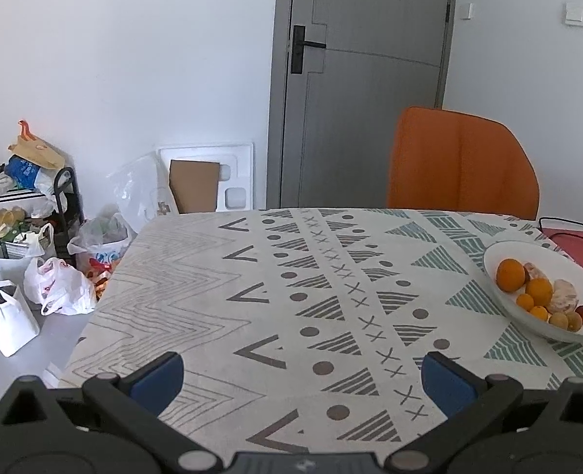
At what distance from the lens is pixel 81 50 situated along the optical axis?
1351 mm

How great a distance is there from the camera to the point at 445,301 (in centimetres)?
38.7

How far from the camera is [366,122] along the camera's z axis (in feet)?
5.692

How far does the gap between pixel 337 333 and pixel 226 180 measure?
150.8cm

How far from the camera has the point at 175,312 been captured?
356mm

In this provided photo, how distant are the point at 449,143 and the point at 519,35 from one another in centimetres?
79.6

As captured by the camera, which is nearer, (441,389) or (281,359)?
(441,389)

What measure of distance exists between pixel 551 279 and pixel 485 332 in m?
0.191

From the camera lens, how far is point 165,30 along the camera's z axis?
1399mm

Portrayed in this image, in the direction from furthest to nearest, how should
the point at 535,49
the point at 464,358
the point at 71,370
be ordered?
the point at 535,49, the point at 464,358, the point at 71,370

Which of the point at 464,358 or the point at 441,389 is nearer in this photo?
the point at 441,389

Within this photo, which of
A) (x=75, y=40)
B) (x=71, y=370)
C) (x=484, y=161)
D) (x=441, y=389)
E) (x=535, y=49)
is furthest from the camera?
(x=75, y=40)

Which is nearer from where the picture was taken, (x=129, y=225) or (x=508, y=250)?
(x=508, y=250)

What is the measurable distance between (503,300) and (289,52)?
1.521 meters

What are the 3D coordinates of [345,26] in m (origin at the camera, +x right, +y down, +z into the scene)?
(0.243, -1.005, 1.501)

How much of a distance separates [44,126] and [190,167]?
2.744ft

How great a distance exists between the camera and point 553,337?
1.017ft

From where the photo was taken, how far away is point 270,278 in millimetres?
416

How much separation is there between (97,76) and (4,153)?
69.7 centimetres

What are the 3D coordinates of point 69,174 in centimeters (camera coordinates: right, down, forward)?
(-111.4, -33.5, 156.1)

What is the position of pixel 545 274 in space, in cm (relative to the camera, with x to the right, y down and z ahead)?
(36.5, 4.7, 42.7)

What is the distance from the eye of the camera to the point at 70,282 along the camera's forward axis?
125.6cm

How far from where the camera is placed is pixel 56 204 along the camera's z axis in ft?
4.796
